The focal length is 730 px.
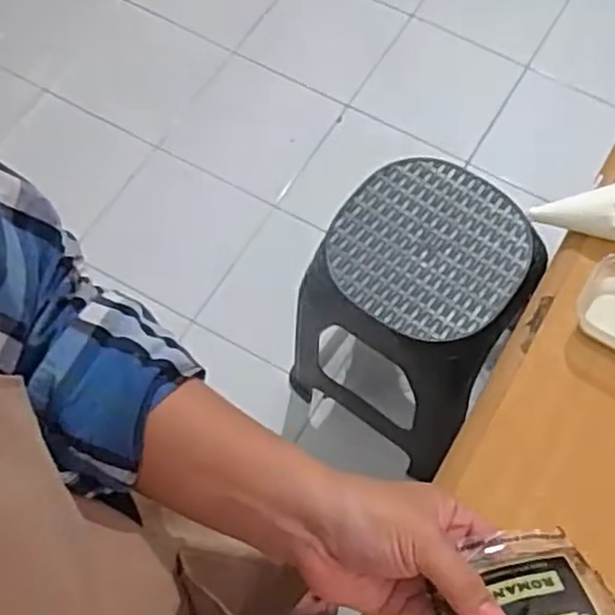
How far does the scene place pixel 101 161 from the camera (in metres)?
1.670

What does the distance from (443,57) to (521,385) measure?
139.5cm

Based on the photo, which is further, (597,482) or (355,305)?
(355,305)

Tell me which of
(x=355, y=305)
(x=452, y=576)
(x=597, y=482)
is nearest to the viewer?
(x=452, y=576)

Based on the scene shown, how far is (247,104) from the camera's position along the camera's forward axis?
169.4cm

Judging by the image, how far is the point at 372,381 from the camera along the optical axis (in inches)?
53.96

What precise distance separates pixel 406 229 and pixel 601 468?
50.9 cm

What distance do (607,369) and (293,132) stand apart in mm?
1122

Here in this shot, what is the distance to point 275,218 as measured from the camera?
157.8 cm

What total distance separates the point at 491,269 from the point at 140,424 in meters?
0.687

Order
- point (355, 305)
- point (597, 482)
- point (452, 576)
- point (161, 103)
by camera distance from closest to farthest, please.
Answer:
point (452, 576)
point (597, 482)
point (355, 305)
point (161, 103)

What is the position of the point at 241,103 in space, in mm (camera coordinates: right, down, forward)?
(-135, -449, 1699)

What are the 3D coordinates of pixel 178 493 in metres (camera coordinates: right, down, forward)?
(-0.065, 0.098, 0.382)

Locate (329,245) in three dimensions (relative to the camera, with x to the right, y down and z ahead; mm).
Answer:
(36, -81, 998)

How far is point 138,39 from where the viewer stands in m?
1.819

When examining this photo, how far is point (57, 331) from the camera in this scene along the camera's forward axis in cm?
38.5

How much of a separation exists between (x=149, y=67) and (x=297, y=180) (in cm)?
48.7

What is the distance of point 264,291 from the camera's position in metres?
1.619

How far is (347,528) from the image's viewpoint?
34.0cm

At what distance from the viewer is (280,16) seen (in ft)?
6.195

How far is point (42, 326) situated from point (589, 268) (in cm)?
46.2

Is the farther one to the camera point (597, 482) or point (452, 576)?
point (597, 482)
